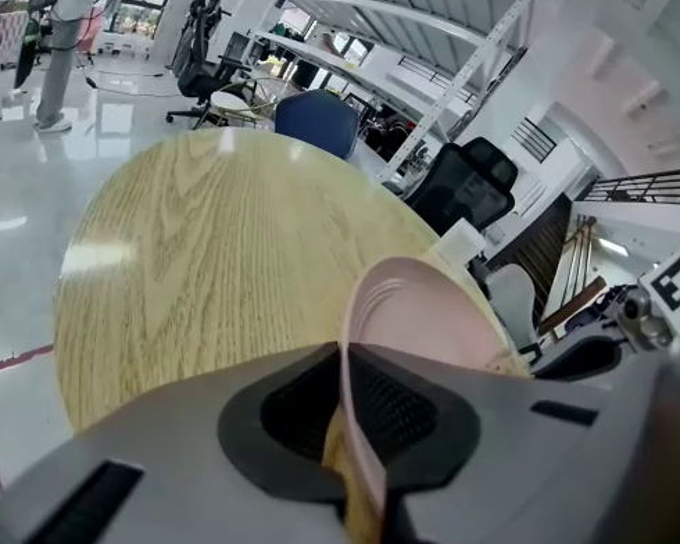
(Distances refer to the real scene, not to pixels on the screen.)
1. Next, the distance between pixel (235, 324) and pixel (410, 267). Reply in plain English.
In the real scene, pixel (235, 324) and pixel (410, 267) are separated by 15.6 cm, point to point.
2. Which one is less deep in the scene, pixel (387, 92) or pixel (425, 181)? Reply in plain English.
Pixel (387, 92) and pixel (425, 181) differ in depth, and the closer of them is pixel (387, 92).
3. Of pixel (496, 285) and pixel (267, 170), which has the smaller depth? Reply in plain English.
Looking at pixel (496, 285) and pixel (267, 170), what sits nearer the lens is pixel (267, 170).
